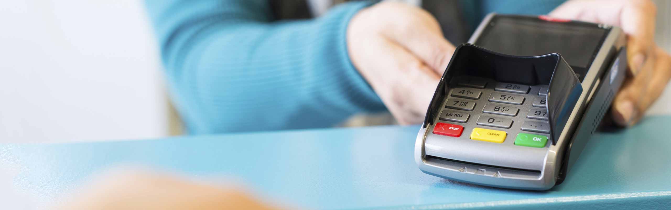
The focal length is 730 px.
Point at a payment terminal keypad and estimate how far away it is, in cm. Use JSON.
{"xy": [494, 113], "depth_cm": 40.8}
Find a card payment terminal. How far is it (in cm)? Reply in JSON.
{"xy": [521, 100], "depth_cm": 41.3}
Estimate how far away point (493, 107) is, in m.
0.414
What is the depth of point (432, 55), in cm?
53.4
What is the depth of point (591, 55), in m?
0.454
